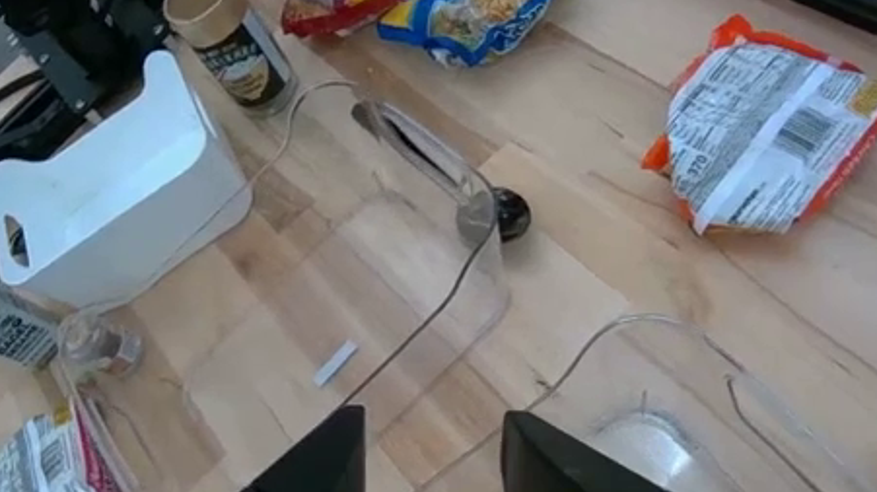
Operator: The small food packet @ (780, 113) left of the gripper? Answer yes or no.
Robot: No
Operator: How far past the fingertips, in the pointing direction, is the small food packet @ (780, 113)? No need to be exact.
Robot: 28 cm
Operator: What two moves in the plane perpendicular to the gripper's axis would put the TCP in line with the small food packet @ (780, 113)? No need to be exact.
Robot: 22 cm to the right, 5 cm up
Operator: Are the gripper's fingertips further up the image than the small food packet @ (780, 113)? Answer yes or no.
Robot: No
